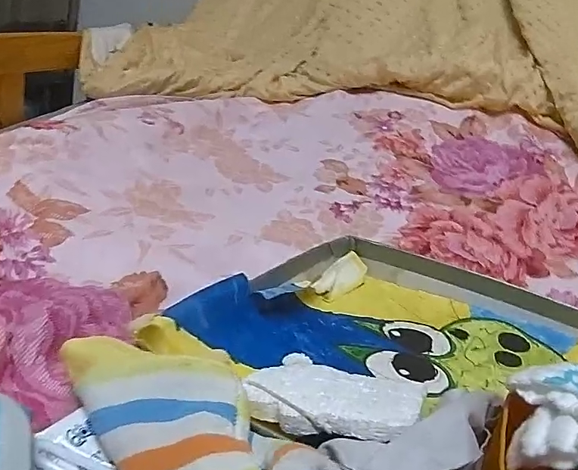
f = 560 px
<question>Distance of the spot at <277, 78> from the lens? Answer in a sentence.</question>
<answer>From where the picture was taken, the spot at <277, 78> is about 31.1 in away.</answer>
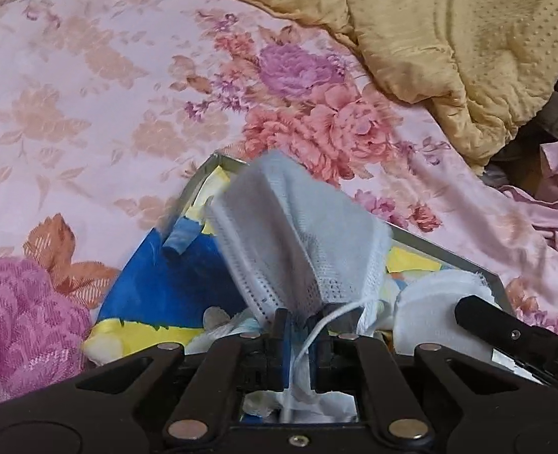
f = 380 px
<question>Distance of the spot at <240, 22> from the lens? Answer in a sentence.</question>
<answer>From where the picture was taken, the spot at <240, 22> is about 20.0 in away.</answer>
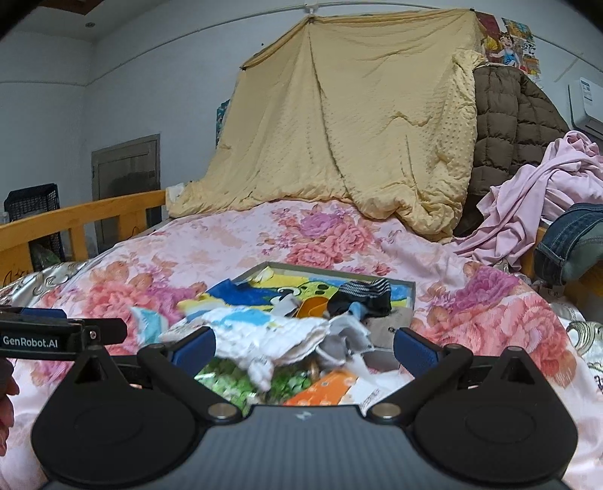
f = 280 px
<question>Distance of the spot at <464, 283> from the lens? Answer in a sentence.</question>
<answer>From where the picture was taken, the spot at <464, 283> is about 17.7 in away.</answer>
